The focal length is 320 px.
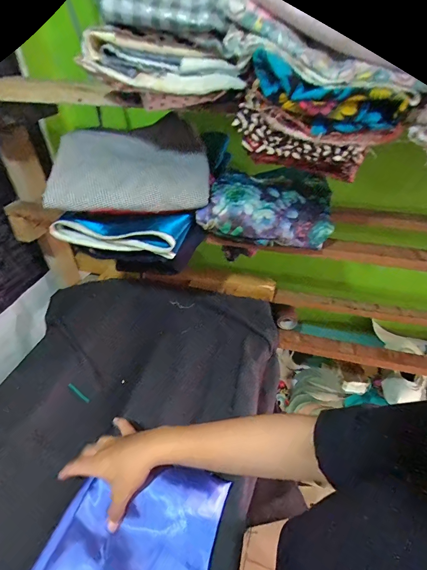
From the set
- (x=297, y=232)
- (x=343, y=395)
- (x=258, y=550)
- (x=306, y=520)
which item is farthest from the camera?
(x=258, y=550)

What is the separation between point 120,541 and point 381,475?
12.06 inches

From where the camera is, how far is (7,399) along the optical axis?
0.567 m

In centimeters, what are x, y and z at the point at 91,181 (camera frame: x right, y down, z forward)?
(-19.3, -16.4, 50.4)

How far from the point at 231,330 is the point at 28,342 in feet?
1.862

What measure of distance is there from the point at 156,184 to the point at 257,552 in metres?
1.196

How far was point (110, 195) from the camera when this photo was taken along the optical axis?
1.673 ft

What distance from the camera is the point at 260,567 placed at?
1.028 meters

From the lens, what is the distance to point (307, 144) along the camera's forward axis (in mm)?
399

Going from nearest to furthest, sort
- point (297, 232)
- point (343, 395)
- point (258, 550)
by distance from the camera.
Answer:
point (297, 232) < point (343, 395) < point (258, 550)

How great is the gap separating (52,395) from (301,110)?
1.978ft

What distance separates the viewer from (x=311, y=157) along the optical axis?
16.67 inches

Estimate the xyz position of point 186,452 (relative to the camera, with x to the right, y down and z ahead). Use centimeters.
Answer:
(-3.3, 20.4, 38.9)

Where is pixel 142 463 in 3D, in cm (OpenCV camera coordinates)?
(-8.7, 21.7, 38.8)

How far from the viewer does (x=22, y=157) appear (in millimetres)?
688

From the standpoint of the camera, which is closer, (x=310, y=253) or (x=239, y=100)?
(x=239, y=100)

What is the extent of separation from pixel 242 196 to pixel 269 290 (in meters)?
0.316

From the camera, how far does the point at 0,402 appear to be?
55.7 cm

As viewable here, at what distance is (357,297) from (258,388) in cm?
58.5

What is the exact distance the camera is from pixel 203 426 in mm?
410

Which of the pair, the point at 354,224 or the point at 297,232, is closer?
the point at 297,232

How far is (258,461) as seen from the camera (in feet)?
1.266

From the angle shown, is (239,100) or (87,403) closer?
(239,100)
